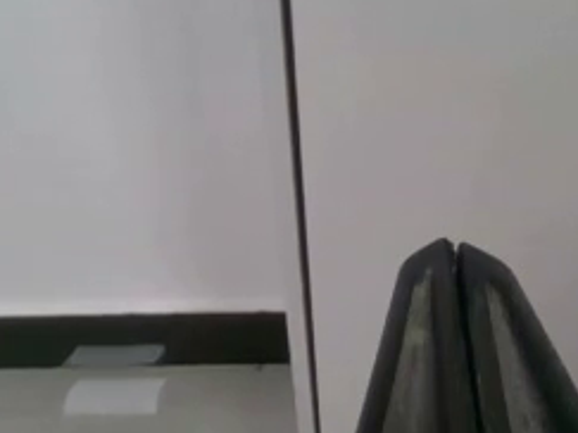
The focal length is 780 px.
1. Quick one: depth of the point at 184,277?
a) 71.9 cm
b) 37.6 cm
a
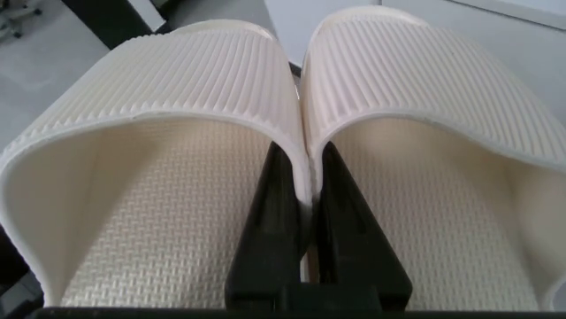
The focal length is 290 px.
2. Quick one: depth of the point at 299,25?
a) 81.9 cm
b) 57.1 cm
a
